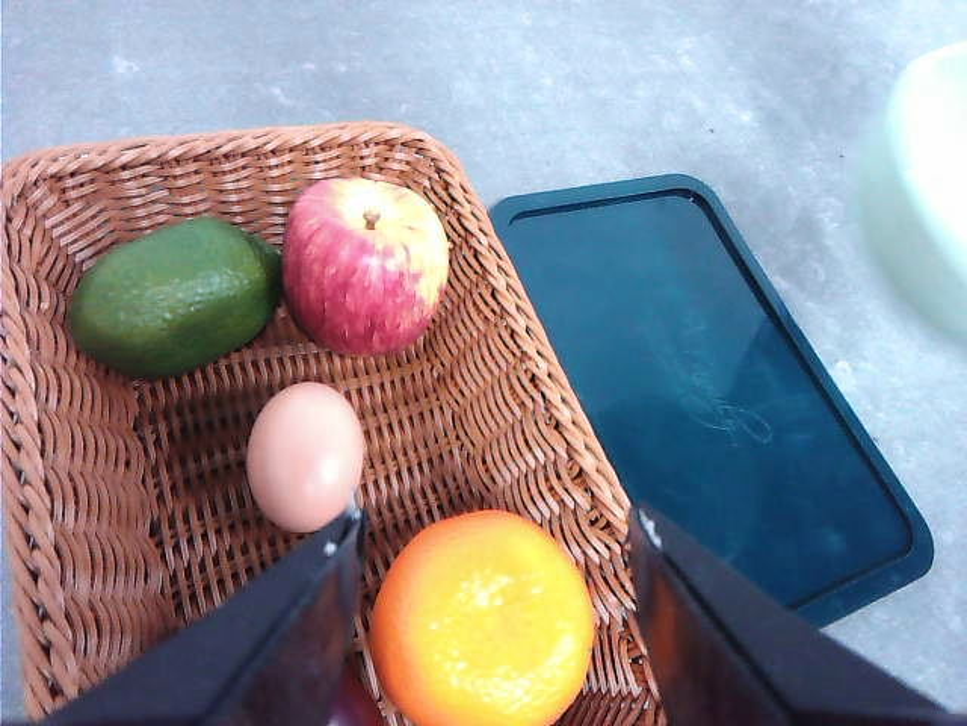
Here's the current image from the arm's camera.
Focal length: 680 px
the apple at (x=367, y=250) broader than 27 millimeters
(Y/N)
Y
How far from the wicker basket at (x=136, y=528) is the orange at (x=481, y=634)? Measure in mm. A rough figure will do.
approx. 135 millimeters
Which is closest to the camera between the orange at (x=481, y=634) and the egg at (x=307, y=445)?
the orange
